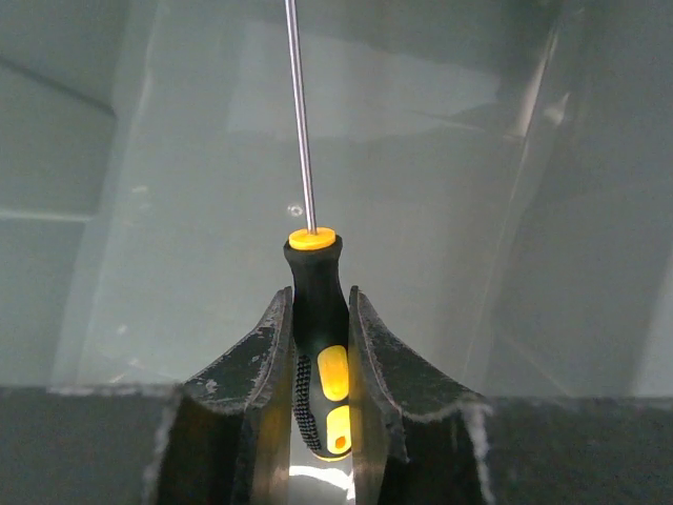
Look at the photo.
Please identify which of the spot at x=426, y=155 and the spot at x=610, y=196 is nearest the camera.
spot at x=610, y=196
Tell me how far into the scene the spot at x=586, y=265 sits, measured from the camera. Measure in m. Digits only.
0.175
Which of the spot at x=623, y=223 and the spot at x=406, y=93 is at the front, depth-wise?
spot at x=623, y=223
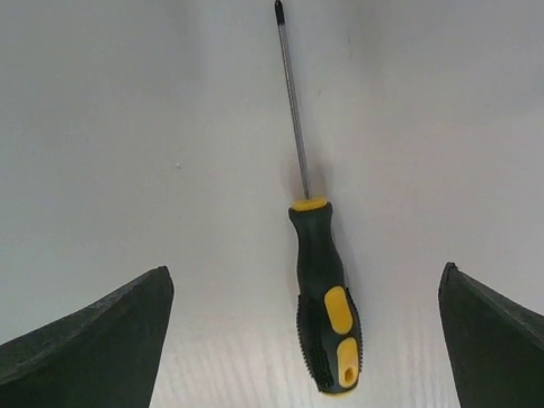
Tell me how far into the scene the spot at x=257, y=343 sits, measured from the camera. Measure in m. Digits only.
0.219
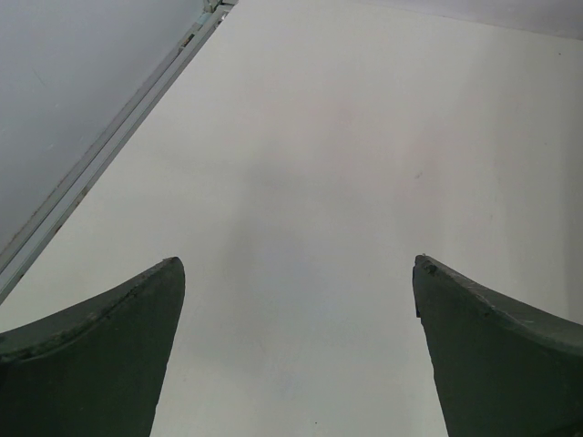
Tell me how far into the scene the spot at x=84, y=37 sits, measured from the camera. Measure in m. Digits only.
0.344
